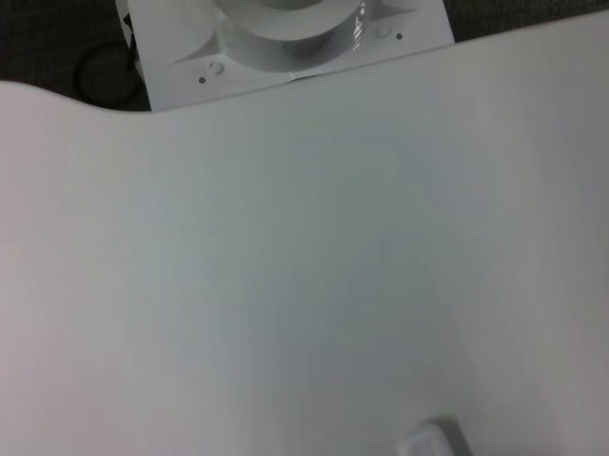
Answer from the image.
depth from camera for pixel column 536, row 153
Answer in cm.

20.1

From this vantage point, how far off is pixel column 350, row 402, in cm?

18.7

Is pixel column 156, row 113 less than 14 cm away from where the picture was taken? Answer yes or no.

No.

Tell me how far into the scene pixel column 315, row 114 sits, measured from the camera. Answer in cm.

20.0

How far away from the viewer does pixel column 218, row 336 sit, in cm?

18.9

